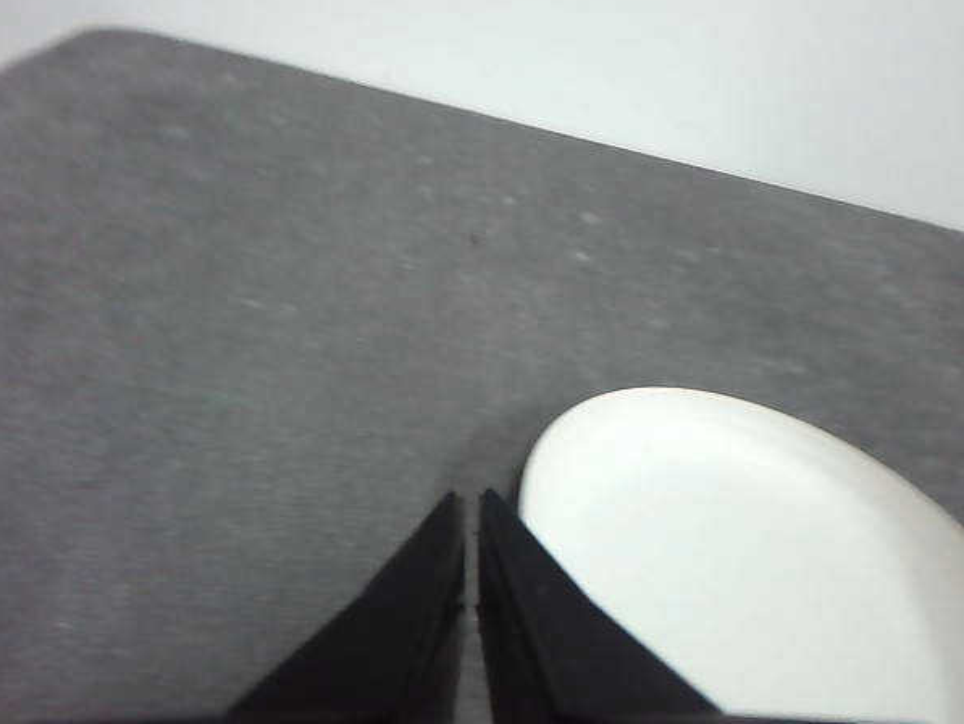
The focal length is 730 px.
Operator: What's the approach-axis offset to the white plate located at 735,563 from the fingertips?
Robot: 5.6 inches forward.
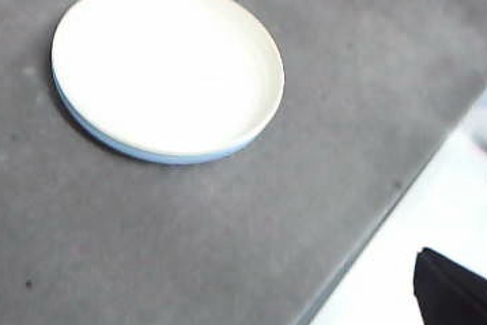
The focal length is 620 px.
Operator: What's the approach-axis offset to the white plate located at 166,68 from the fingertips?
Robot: 17.2 inches forward.
